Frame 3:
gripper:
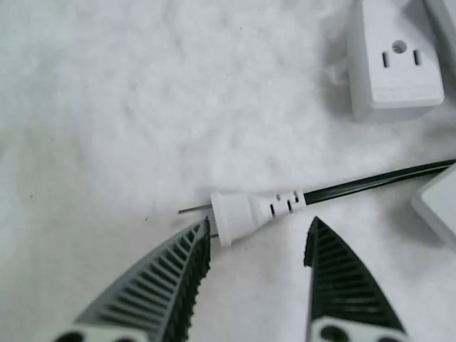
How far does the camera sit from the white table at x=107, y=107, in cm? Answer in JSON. {"estimate_cm": 13.9}
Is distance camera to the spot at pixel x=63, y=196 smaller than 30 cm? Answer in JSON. {"estimate": true}
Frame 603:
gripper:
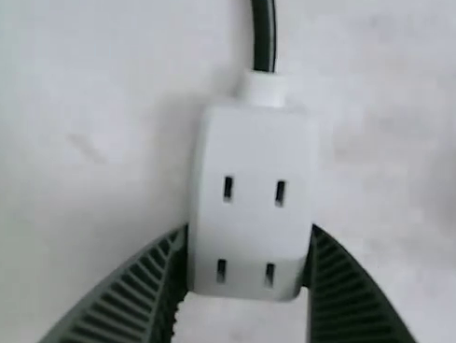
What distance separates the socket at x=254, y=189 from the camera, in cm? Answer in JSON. {"estimate_cm": 10.1}
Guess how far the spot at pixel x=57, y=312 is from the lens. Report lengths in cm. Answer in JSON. {"estimate_cm": 12.3}
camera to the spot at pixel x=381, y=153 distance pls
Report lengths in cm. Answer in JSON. {"estimate_cm": 10.2}
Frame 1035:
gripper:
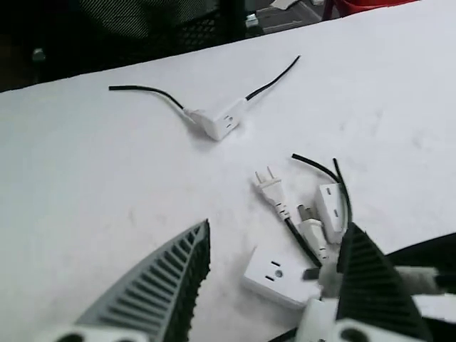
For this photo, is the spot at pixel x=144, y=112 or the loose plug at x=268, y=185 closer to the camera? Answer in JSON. {"estimate": "loose plug at x=268, y=185"}
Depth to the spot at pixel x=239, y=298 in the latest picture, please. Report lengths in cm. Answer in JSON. {"estimate_cm": 22.6}
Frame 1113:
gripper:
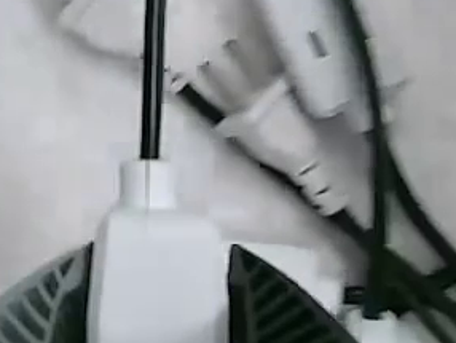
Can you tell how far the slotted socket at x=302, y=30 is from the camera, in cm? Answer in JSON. {"estimate_cm": 17.5}
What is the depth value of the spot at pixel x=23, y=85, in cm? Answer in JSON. {"estimate_cm": 18.7}
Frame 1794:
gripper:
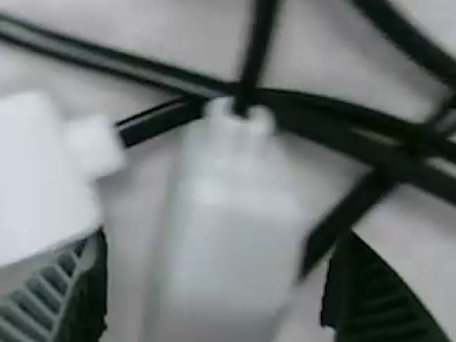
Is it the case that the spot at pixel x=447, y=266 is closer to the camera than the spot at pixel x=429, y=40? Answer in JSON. {"estimate": false}
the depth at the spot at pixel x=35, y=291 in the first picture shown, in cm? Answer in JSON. {"estimate_cm": 13.2}
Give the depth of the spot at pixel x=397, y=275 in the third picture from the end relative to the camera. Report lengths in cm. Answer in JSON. {"estimate_cm": 9.1}
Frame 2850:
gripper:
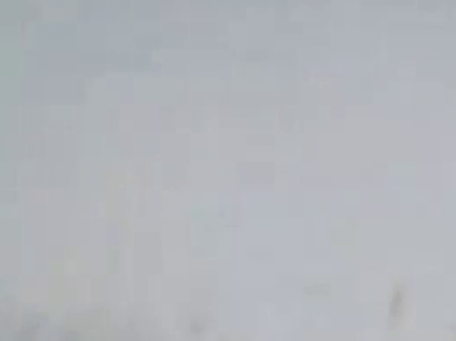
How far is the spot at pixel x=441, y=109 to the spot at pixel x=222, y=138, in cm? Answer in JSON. {"estimate_cm": 7.9}
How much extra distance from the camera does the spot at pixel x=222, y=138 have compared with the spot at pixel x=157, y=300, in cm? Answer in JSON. {"estimate_cm": 3.8}
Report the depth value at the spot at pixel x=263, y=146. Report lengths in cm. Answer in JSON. {"estimate_cm": 27.3}
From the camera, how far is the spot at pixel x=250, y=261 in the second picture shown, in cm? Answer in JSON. {"estimate_cm": 10.7}
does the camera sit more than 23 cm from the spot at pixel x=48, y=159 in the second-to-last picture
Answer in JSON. {"estimate": false}
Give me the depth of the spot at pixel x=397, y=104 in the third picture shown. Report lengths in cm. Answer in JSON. {"estimate_cm": 31.7}
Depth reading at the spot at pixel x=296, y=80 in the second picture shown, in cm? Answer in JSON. {"estimate_cm": 9.4}
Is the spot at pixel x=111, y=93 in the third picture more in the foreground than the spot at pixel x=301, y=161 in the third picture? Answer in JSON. {"estimate": false}
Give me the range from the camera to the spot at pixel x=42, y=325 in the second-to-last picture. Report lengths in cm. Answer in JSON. {"estimate_cm": 10.3}
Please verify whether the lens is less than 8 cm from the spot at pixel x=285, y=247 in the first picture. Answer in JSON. {"estimate": false}
